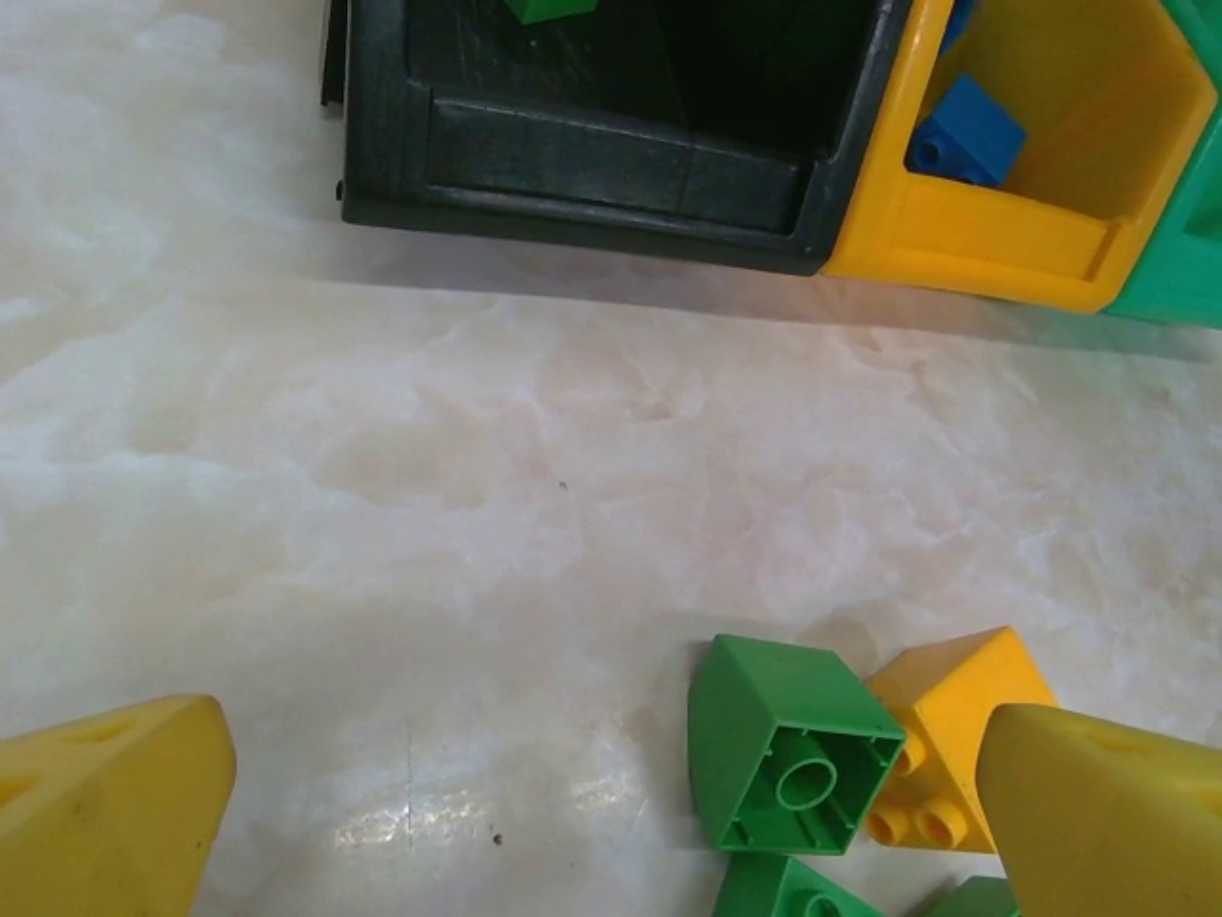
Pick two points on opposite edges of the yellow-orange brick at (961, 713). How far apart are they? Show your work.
Physical size ≈ 4.7 cm
Edges: (960, 850), (963, 636)
Size in pixels = √((963 - 960)² + (850 - 636)²) = 214 px
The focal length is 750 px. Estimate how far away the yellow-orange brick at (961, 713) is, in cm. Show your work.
Distance from the camera = focal length × physical size / size in pixels = 750 × 4.7 / 214 = 16.5 cm
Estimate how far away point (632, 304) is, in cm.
20.3
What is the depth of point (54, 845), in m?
0.066
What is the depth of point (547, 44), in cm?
22.5
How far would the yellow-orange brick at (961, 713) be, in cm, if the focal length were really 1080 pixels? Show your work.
Distance from the camera = focal length × physical size / size in pixels = 1080 × 4.7 / 214 = 23.7 cm
